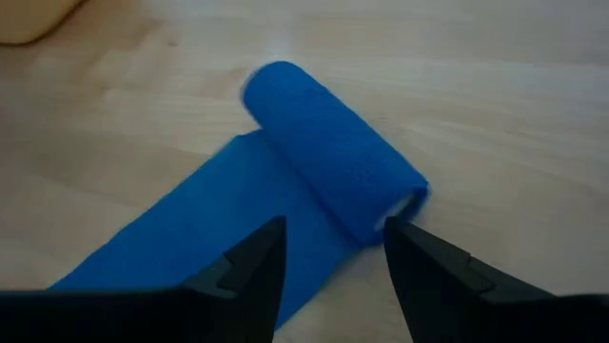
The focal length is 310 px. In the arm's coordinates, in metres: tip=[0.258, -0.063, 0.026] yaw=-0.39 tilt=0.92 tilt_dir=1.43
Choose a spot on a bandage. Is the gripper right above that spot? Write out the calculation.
Bandage: at (334, 181)
Going straight down, the gripper lands at: (355, 250)
Gap right in the image ~ -0.001 m
Gap up in the image ~ 0.021 m
Image right, in the arm's axes = (cos(yaw), sin(yaw)) = (cos(-0.39), sin(-0.39)) = (0.925, -0.380)
Image up, in the arm's axes = (-sin(yaw), cos(yaw)) = (0.380, 0.925)
Move = gap right * image right + gap up * image up = -0.001 * (0.925, -0.380) + 0.021 * (0.380, 0.925) = (0.007, 0.020) m
Target = tip + move = (0.258, -0.063) + (0.007, 0.020) = (0.265, -0.043) m
Distance to move = sqrt(0.007**2 + 0.020**2) = 0.021 m
Lined up (within 0.02 m)? 0.021 >= 0.02, so no
